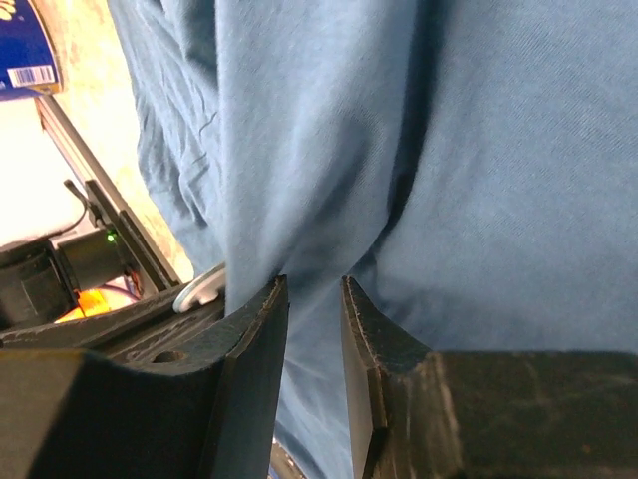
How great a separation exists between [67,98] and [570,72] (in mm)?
525

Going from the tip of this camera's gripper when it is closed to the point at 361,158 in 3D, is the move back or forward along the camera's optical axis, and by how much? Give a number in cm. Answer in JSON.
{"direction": "back", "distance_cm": 2.9}

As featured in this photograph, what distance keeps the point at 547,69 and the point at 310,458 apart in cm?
29.1

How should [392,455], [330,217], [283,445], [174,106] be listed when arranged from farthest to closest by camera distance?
[283,445] → [174,106] → [330,217] → [392,455]

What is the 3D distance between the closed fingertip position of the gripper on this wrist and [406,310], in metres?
0.04

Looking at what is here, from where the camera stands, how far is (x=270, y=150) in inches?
4.79

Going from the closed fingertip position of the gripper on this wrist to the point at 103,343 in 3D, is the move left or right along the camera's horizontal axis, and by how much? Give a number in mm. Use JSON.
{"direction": "left", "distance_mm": 73}

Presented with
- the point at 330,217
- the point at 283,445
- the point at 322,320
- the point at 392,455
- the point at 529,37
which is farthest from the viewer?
the point at 283,445

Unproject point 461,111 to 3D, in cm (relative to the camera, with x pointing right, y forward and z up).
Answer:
(3.8, 10.9, 3.5)

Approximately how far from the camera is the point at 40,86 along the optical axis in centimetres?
42.6

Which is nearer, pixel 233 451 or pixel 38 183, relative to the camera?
pixel 233 451

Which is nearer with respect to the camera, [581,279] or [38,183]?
[581,279]

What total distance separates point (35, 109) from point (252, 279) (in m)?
0.65

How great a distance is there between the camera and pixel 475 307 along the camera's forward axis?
5.14 inches

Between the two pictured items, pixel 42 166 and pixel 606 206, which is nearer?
pixel 606 206

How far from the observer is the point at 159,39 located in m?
0.22

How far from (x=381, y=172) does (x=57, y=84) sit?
47.1cm

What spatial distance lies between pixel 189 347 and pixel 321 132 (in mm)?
66

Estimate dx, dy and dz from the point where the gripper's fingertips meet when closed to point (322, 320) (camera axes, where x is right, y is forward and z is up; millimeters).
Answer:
(3, 47, -23)

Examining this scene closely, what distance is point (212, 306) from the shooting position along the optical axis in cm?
15.4

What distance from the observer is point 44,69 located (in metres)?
0.41

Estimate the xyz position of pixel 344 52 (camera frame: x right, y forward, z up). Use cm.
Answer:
(0.5, 10.1, 4.8)

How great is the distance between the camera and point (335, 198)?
0.427 ft

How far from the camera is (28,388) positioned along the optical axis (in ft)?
0.11

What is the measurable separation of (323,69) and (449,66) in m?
0.04

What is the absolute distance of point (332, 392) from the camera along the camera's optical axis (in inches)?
8.81

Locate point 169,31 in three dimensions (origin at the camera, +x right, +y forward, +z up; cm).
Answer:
(-8.4, 20.9, 11.1)
